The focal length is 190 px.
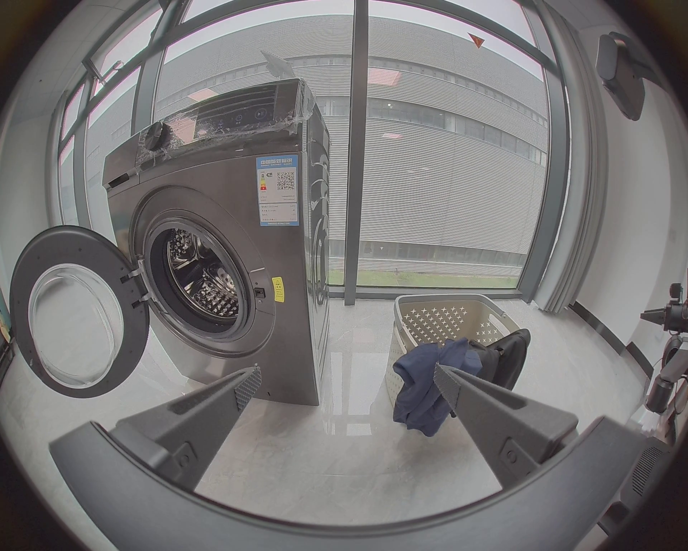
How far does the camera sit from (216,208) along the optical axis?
0.284m

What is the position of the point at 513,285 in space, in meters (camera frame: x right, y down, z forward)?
(1.474, 0.089, 1.262)

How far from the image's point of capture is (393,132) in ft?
2.780

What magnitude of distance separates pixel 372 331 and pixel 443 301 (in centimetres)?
43.9

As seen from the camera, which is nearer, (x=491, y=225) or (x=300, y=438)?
(x=300, y=438)

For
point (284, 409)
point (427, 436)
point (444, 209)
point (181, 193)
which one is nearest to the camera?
point (181, 193)

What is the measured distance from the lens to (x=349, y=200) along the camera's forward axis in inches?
34.32

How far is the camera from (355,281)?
1.072 metres

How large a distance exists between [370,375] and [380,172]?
101.9 centimetres

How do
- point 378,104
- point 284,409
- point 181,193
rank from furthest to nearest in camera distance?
point 378,104
point 284,409
point 181,193

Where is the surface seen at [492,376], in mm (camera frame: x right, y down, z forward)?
(386, 265, 363)

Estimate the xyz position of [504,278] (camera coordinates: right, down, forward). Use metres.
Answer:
(1.333, 0.031, 1.238)

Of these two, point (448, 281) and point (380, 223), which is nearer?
point (380, 223)

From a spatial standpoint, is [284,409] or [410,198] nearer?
[284,409]

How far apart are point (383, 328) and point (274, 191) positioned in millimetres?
863

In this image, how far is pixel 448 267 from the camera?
120.5 centimetres

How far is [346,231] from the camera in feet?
3.105

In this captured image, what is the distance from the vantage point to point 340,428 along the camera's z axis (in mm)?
500

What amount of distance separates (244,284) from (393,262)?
0.998 meters

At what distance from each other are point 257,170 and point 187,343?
1.810 feet

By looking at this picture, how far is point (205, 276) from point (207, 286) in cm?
6.5

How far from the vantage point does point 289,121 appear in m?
0.212

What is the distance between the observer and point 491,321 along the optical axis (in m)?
0.538
